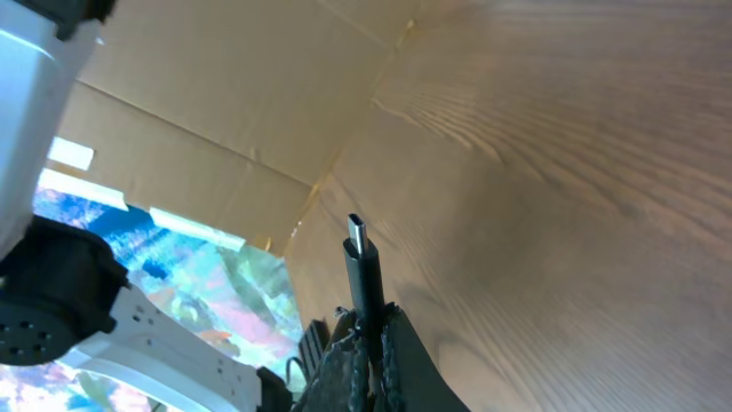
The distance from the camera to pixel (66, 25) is 190 millimeters.
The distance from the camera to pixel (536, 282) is 355 millimeters.
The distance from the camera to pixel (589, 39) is 418 millimeters.
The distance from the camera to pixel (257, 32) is 808 millimeters.
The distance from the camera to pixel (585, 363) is 294 millimeters.
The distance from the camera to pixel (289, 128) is 905 millimeters.
